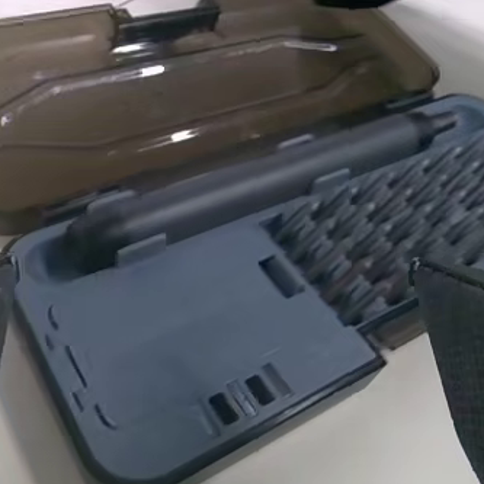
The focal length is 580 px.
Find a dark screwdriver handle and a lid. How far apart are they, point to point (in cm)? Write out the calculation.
Dark screwdriver handle: at (180, 211), depth ≈ 17.1 cm
Lid: at (57, 106), depth ≈ 20.9 cm
Gap across the image ≈ 5.9 cm
Depth gap = 20.9 - 17.1 = 3.8 cm
Straight-line distance = √(gap across the image² + depth gap²) = √(5.9² + 3.8²) = 7.0 cm
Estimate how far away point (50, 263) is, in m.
0.163
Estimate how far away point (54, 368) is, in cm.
14.2
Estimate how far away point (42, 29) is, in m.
0.219
